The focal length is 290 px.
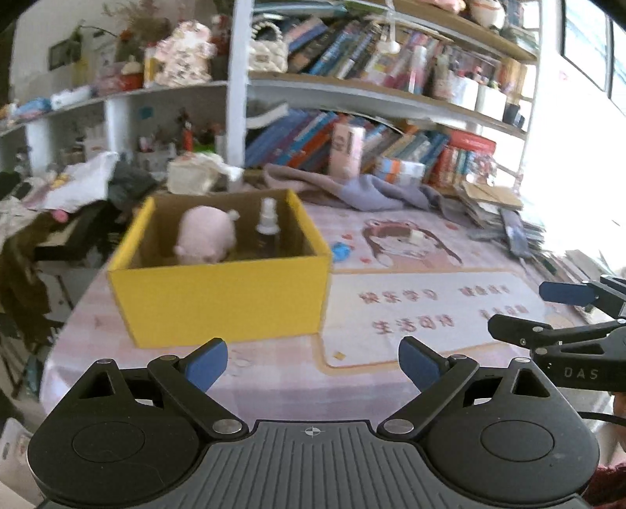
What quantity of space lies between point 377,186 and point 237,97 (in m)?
0.429

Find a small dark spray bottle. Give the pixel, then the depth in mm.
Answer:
(268, 231), 423 mm

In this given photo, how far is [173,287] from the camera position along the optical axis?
26.9 centimetres

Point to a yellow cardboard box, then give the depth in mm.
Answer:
(223, 298), 294 mm

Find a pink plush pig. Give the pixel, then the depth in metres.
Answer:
(205, 235), 0.351 metres

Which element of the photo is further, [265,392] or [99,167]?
[99,167]

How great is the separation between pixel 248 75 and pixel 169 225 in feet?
1.487

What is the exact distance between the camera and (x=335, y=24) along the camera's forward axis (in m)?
0.585

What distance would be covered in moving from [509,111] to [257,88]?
85.4cm

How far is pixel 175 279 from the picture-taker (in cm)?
26.5

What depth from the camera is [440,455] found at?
0.047 m

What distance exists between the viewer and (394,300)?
0.442m

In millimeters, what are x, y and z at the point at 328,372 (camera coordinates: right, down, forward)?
(16, 117, 320)

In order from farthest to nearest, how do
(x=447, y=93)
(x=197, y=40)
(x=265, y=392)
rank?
(x=447, y=93) > (x=197, y=40) > (x=265, y=392)

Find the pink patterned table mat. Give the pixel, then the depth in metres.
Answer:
[430,313], 0.421 metres

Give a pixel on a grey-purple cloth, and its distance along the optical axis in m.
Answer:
(352, 188), 0.692 m

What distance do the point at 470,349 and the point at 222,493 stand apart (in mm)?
408

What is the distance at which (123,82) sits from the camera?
561 millimetres

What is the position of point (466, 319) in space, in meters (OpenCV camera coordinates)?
(0.243, 0.079, 0.416)

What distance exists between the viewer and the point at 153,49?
1.725 feet

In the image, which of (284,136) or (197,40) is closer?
(197,40)

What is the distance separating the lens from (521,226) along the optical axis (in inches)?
25.31
